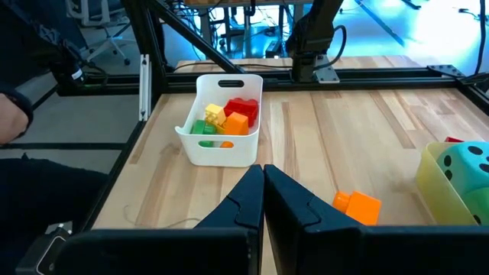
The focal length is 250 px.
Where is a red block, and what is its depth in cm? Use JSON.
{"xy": [245, 107], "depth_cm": 50.6}
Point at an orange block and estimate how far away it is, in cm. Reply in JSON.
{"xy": [359, 205], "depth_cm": 33.6}
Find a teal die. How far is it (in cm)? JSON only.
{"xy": [462, 161], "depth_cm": 32.6}
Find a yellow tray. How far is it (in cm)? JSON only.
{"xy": [451, 213], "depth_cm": 31.6}
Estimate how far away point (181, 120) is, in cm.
54.9
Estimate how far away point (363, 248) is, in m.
0.037
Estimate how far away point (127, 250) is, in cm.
3.4
